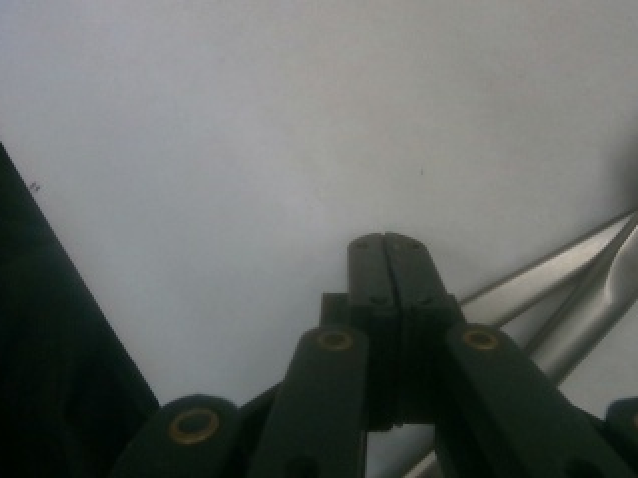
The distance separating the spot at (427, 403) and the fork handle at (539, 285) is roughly 0.04 m.
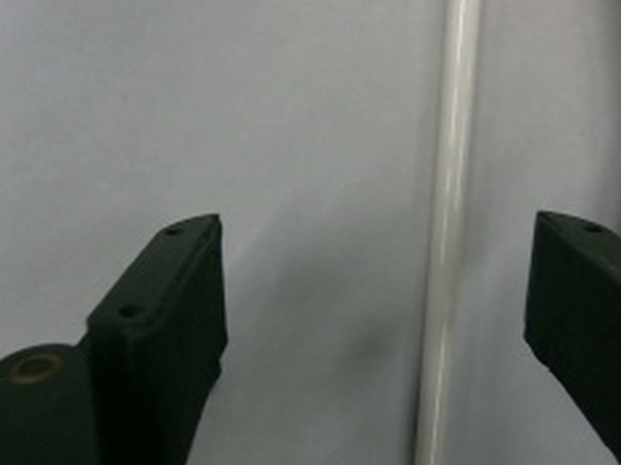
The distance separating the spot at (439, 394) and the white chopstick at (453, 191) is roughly 0.04 m.
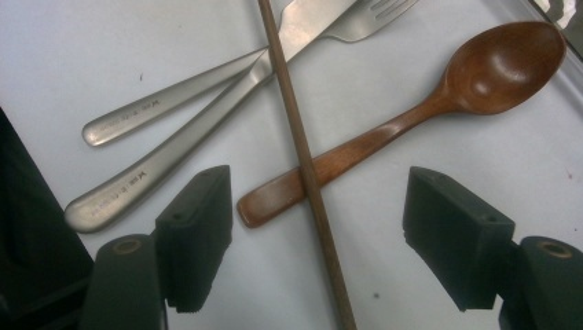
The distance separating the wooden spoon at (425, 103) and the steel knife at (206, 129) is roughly 0.11 m.
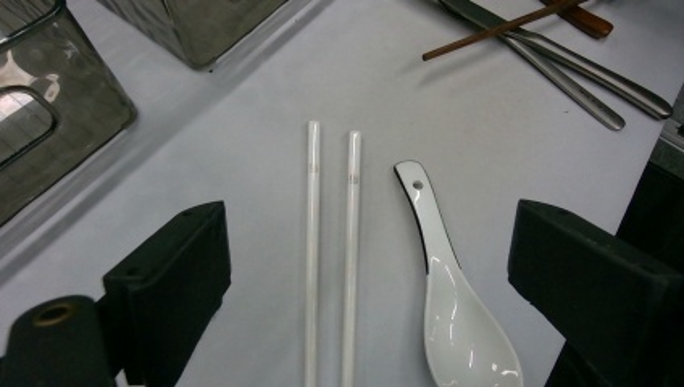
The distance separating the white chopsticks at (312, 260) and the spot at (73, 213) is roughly 0.13 m.
